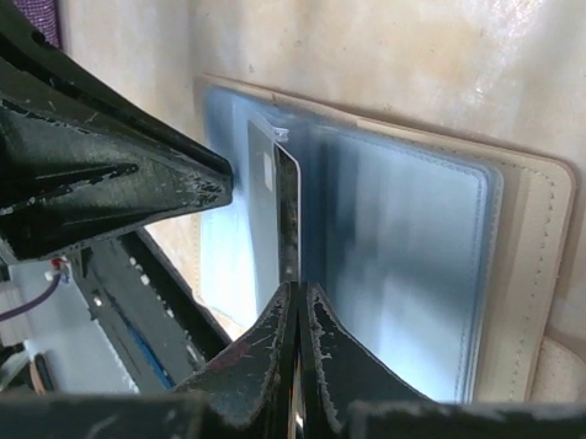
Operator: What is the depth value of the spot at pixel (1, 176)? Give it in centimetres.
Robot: about 18.4cm
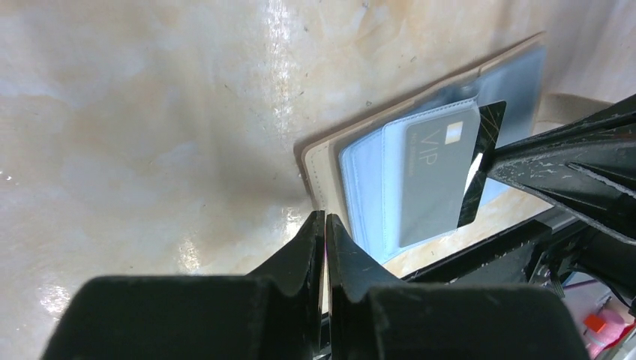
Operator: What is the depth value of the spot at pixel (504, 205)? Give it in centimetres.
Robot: about 25.4cm
